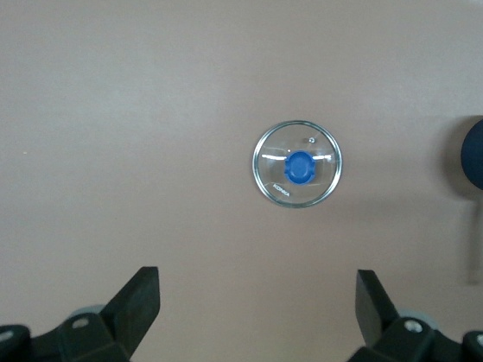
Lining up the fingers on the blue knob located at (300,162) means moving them 47 millimetres to the right and 24 millimetres up.
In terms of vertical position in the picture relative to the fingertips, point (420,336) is further down.
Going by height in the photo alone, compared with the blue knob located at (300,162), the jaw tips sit lower.
